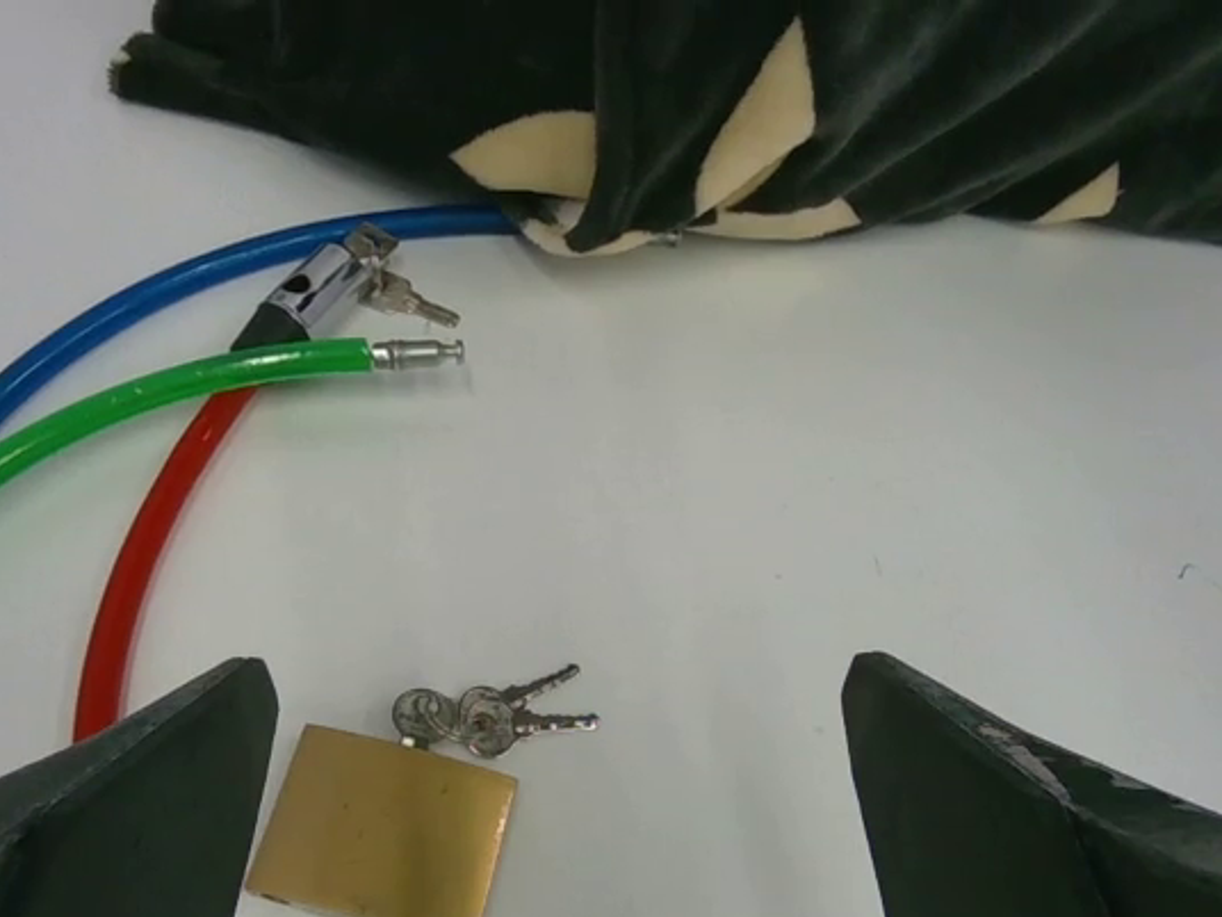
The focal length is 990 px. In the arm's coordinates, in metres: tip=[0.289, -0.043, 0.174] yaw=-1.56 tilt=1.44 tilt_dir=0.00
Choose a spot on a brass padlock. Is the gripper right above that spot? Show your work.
Brass padlock: pixel (377, 854)
Going straight down, the gripper lands at: (518, 908)
Offset right in the image ≈ -0.041 m
Offset up in the image ≈ 0.010 m
Image right, in the arm's axes = (cos(yaw), sin(yaw)) = (cos(-1.56), sin(-1.56)) = (0.011, -1.000)
Image up, in the arm's axes = (-sin(yaw), cos(yaw)) = (1.000, 0.011)
Move = offset right × image right + offset up × image up = -0.041 × (0.011, -1.000) + 0.010 × (1.000, 0.011) = (0.010, 0.041) m
Goal = tip + move = (0.289, -0.043) + (0.010, 0.041) = (0.299, -0.002) m
Distance to move = √(0.010² + 0.041²) = 0.042 m
Lined up (within 0.02 m)? 0.042 ≥ 0.02, so no
